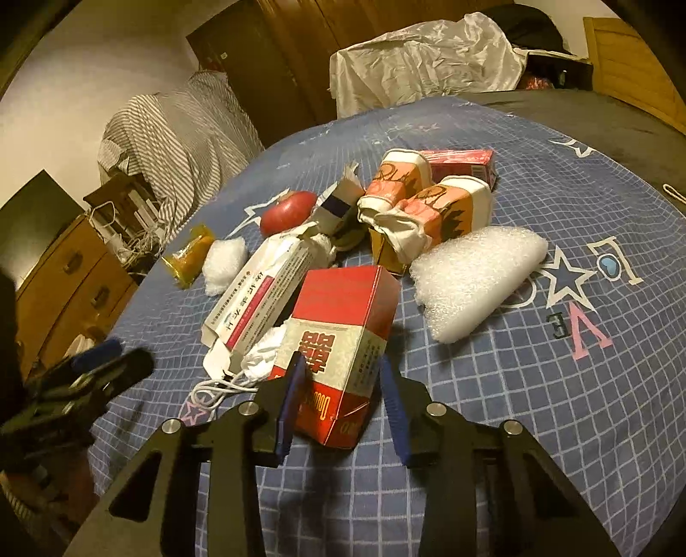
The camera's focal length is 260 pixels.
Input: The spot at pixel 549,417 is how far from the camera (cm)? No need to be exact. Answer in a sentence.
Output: Relative to the camera, the spot at pixel 549,417 sits at a depth of 9 cm.
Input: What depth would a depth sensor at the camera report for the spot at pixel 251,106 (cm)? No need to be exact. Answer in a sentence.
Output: From where the picture was taken, the spot at pixel 251,106 is about 204 cm away.
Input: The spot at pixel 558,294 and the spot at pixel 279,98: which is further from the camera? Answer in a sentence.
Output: Seen from the camera, of the spot at pixel 558,294 and the spot at pixel 279,98 the further one is the spot at pixel 279,98.
